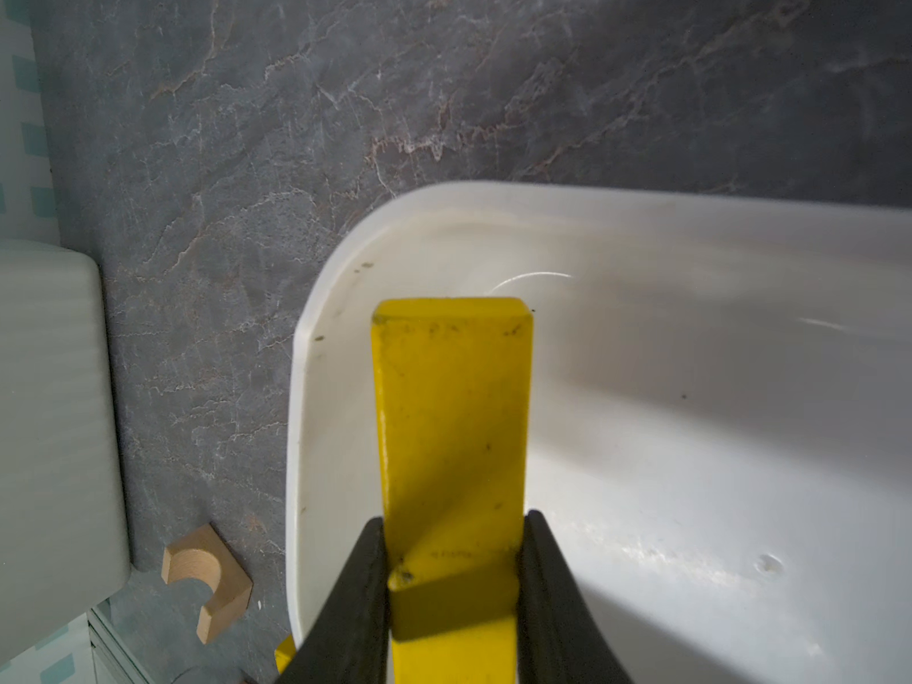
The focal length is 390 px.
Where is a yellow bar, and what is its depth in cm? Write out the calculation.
Position in the image: (450, 556)
Opposite edges: (383, 491), (523, 491)
Size in pixels = 523 - 383 = 140 px
Physical size: about 3.2 cm
Distance from the camera = focal length * physical size / size in pixels = 390 * 3.2 / 140 = 8.9 cm
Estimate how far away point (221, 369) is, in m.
0.25
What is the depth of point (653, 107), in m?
0.11
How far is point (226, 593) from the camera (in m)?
0.26
